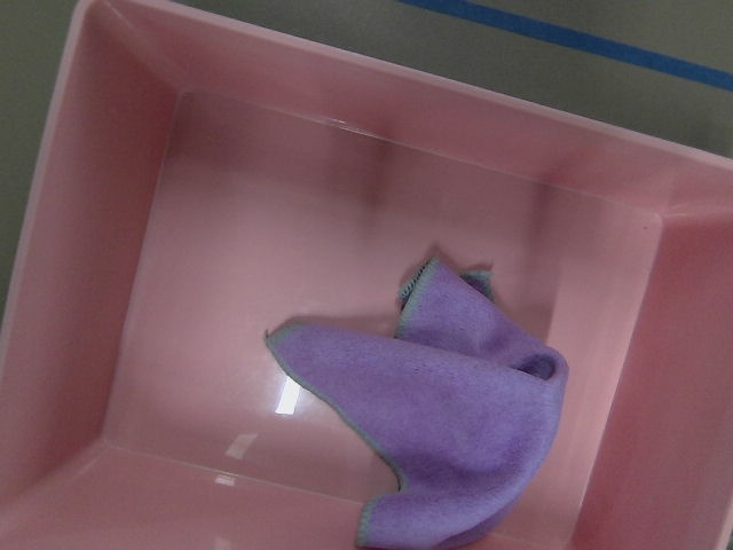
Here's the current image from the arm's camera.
Operator: I'd like the distance from the camera to the point at [644, 260]. (in centimeters) Number only.
Robot: 32.4
Operator: does the camera sit more than 60 cm from the point at [663, 463]
True or false?
Robot: False
Operator: Can you estimate how far the point at [149, 117] is from the point at [644, 260]? (in centimeters) Number only.
Robot: 29.8
Operator: Please tell me the depth of the point at [26, 42] as seen from the camera. (in centimeters) Number only.
Robot: 30.4
Operator: What's the distance to the point at [149, 117] from the camera position? (in centimeters) Number only.
Robot: 28.2
Operator: Which is the more distant of the point at [302, 64] and the point at [460, 39]?
Robot: point at [460, 39]
Operator: What's the z-distance of the point at [163, 44] from the camera? (in centimeters) Number only.
Robot: 24.5
